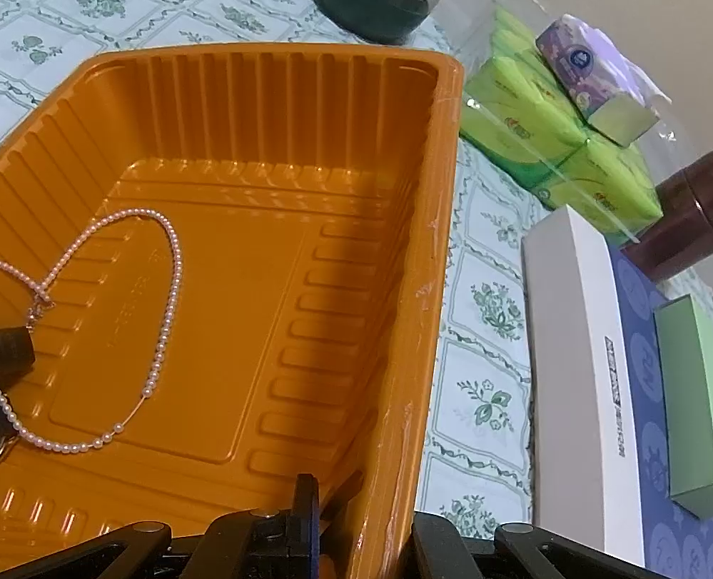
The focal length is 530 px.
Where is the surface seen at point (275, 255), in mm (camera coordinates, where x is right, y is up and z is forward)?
(-36, 15, 239)

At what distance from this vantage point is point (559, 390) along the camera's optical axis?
354 millimetres

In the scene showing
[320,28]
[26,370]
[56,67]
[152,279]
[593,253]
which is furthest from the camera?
[320,28]

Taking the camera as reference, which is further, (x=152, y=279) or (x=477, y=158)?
(x=477, y=158)

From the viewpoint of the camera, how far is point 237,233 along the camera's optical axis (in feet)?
0.81

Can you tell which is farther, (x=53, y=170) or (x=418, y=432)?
(x=53, y=170)

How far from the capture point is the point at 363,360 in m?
0.20

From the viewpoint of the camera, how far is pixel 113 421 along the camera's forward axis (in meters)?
0.19

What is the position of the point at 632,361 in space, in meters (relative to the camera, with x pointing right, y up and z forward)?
(0.223, -0.052, 0.386)

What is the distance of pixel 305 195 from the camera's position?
265 millimetres

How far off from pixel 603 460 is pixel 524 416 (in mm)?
70

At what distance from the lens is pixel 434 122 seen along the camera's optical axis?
7.74 inches

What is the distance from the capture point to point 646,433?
356 mm

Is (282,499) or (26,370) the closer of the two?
(282,499)

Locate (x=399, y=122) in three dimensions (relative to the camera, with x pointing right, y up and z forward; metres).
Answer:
(0.021, 0.083, 0.255)

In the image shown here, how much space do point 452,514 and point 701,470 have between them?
8.49 inches

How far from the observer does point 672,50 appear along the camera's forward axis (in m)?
1.12

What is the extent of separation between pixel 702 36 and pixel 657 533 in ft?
4.36

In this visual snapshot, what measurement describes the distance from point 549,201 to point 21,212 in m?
0.49

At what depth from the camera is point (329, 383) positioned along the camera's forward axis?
0.20m

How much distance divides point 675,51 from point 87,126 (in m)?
1.43

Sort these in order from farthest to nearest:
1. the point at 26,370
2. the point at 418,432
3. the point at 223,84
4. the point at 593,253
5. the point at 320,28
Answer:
the point at 320,28 → the point at 593,253 → the point at 223,84 → the point at 26,370 → the point at 418,432

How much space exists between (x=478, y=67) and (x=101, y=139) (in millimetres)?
356
